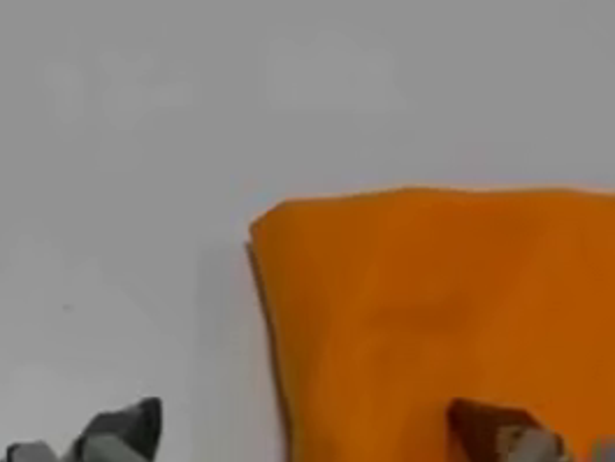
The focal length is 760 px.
The distance between the lens and point [323, 312] is 251mm.
In this photo, of point [3, 124] and point [98, 358], the more distant one is point [3, 124].
Seen from the camera, the shirt at [613, 361] lies at a depth of 283mm.
In this image, the depth of point [38, 256] is roughly 252mm.
The direct distance between point [3, 124] and the shirt at [613, 361] works out to 243mm.
The estimated depth of point [437, 196] from the camera is 297mm.
